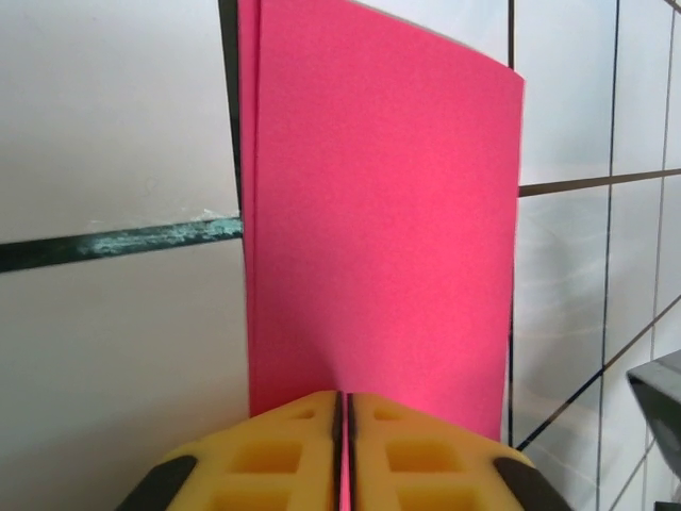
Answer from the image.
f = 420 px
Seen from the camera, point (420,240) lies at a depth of 11.1 centimeters.
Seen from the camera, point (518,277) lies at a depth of 15.1 centimeters.
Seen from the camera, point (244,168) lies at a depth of 7.7 centimeters.
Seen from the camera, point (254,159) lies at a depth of 7.9 centimeters.
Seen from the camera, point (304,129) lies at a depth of 8.5 centimeters.
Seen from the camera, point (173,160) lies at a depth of 6.9 centimeters.
